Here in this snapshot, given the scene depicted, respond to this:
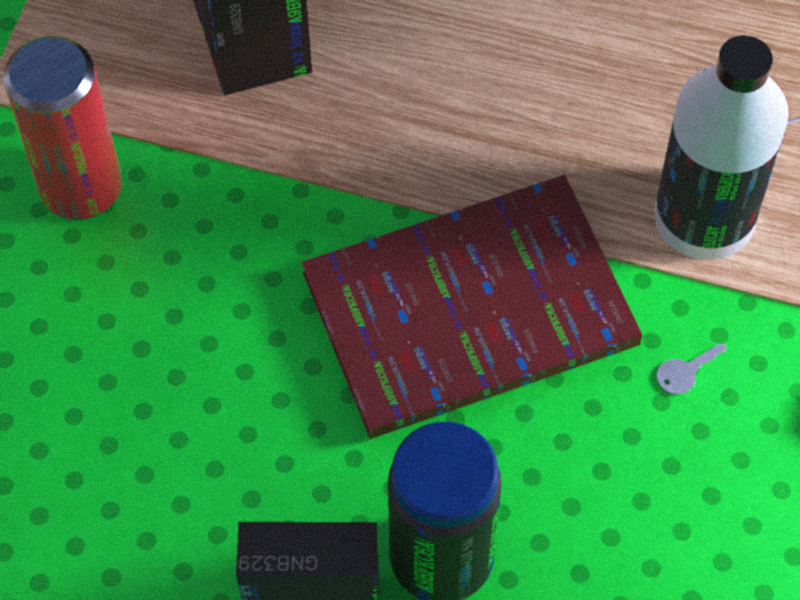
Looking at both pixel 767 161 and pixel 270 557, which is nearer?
pixel 270 557

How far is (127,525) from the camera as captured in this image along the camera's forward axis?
118.8 cm

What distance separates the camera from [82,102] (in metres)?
1.175

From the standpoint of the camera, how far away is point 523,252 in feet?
4.106

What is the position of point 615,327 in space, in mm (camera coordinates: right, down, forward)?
(131, 17, 1227)

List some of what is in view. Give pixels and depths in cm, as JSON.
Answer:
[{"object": "jar", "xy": [443, 511], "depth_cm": 104.8}, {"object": "bottle", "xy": [721, 152], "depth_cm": 115.5}]

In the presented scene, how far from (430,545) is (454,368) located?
0.165 m

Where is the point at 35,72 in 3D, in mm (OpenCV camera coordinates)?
(-212, -132, 1175)

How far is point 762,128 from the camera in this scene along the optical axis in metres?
1.149

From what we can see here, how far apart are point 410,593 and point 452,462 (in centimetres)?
13.8

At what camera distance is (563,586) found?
117.0cm

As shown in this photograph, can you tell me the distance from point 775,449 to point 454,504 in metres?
0.253

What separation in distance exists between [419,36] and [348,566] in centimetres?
41.2

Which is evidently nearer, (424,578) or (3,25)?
(424,578)

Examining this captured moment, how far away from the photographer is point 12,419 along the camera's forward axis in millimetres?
1220

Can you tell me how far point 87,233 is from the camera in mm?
1279

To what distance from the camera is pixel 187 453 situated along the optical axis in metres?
1.209

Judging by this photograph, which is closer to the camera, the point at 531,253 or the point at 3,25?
the point at 531,253
